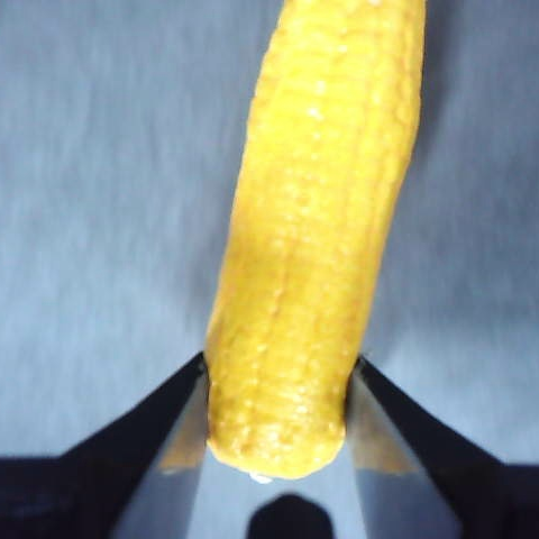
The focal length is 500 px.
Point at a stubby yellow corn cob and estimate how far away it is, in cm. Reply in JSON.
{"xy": [336, 101], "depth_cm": 10.8}
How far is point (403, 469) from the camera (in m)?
0.099
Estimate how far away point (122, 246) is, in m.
0.157
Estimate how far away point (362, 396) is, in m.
0.113
